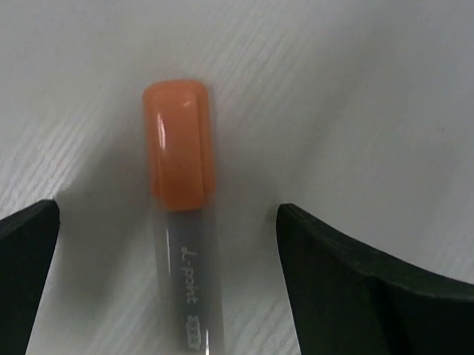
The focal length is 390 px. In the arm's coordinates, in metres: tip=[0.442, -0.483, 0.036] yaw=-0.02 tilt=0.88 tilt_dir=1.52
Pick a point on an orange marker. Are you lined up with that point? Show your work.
Orange marker: at (182, 249)
Where the gripper would land if lowered straight down: (165, 208)
Error right in the picture ≈ 0.006 m
Error up in the picture ≈ -0.014 m
Picture right, in the arm's axes = (cos(yaw), sin(yaw)) = (cos(-0.02), sin(-0.02)) = (1.000, -0.020)
Picture up, in the arm's axes = (-sin(yaw), cos(yaw)) = (0.020, 1.000)
Move = error right · picture right + error up · picture up = 0.006 · (1.000, -0.020) + (-0.014) · (0.020, 1.000) = (0.006, -0.014) m
Target = tip + move = (0.442, -0.483) + (0.006, -0.014) = (0.448, -0.497) m
Distance to move = √(0.006² + (-0.014)²) = 0.015 m
Lined up (within 0.02 m)? 0.015 < 0.02, so yes
